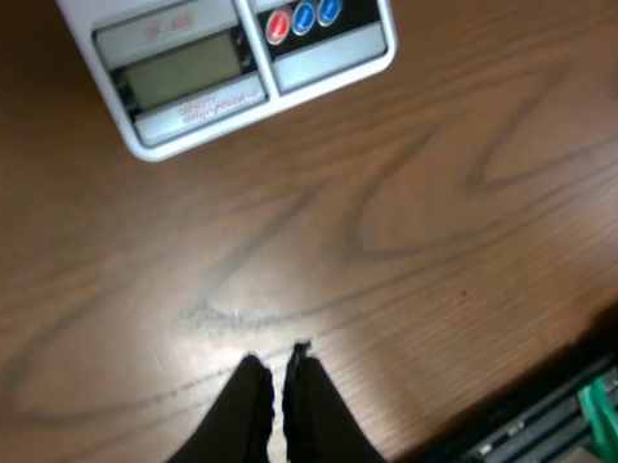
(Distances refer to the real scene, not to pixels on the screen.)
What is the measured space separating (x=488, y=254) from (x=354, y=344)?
0.112 m

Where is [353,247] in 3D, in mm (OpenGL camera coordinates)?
(26, -10, -255)

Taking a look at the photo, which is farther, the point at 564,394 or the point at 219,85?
the point at 564,394

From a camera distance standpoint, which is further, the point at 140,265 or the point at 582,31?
the point at 582,31

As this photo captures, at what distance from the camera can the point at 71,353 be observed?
0.207m

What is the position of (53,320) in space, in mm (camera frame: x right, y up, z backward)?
(-129, -45, -202)

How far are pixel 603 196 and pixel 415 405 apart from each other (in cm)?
20.8

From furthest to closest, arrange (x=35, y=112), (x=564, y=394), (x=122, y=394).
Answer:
(x=564, y=394) > (x=122, y=394) > (x=35, y=112)

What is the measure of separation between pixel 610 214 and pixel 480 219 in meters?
0.121

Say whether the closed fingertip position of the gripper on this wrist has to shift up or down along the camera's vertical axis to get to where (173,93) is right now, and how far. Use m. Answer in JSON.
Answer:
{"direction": "up", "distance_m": 0.098}

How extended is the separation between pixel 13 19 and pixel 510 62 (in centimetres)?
28.0

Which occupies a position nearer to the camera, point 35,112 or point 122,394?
point 35,112

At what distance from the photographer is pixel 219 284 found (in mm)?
229

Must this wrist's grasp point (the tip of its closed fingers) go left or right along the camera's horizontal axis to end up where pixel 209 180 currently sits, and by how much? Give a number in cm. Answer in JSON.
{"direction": "left", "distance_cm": 4.6}

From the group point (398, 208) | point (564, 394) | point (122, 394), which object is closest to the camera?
point (122, 394)

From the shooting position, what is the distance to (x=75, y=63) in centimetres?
19.0

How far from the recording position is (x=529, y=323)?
0.314 meters

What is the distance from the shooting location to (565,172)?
12.01 inches

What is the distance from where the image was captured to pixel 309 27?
207mm

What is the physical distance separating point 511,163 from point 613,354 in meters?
0.173

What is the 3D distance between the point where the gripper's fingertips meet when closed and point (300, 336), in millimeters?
159

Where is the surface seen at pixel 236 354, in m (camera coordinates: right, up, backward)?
(-0.042, -0.071, -0.238)

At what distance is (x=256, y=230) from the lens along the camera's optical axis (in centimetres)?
23.2

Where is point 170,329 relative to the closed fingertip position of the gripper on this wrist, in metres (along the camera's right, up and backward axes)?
(-0.069, -0.020, -0.128)

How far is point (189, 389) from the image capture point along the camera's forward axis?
9.12 inches

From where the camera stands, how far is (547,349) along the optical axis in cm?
32.5

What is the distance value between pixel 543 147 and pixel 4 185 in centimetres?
32.4
